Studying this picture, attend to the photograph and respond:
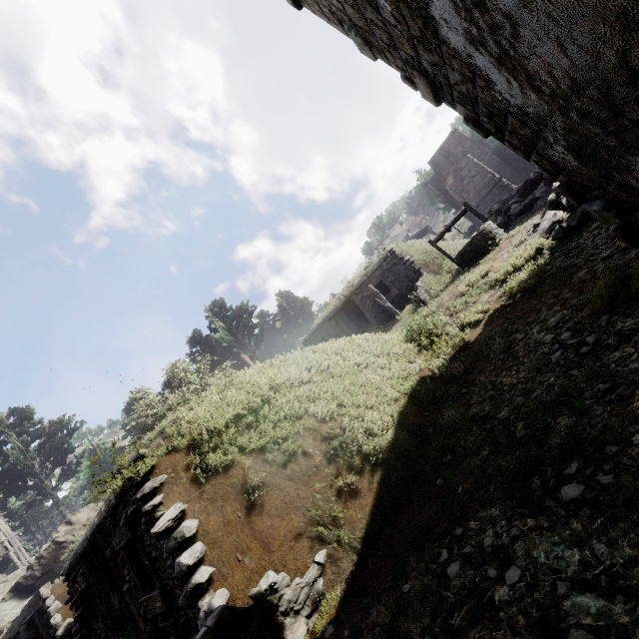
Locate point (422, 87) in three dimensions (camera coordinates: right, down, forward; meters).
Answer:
(1.43, -3.22, 4.43)

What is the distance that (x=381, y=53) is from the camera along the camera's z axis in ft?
15.2

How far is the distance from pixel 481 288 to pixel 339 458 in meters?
6.71

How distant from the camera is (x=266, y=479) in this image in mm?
4797

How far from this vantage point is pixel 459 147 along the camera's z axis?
111 ft

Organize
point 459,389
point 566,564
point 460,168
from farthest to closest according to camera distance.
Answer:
1. point 460,168
2. point 459,389
3. point 566,564

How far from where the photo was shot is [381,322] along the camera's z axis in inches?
699

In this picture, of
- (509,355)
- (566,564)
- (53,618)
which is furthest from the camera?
(53,618)

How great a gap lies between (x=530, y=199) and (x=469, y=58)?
40.5 ft

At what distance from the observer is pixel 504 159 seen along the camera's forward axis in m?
33.1

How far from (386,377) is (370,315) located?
10.9 m

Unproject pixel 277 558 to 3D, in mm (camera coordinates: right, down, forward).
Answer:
(-547, 3084, 4121)

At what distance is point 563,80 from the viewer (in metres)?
2.21

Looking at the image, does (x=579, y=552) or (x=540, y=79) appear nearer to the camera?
(x=579, y=552)

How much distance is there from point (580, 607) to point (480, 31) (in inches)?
155

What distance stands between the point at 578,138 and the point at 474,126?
2.07 meters

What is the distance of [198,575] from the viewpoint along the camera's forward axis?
372 centimetres

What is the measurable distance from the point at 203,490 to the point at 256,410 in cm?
152

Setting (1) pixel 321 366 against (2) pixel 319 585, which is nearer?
(2) pixel 319 585

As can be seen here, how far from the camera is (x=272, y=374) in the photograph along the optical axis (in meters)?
6.49

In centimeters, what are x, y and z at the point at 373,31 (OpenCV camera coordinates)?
(69, -364, 404)

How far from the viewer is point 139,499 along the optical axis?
4.15m

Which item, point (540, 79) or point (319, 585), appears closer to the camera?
point (540, 79)
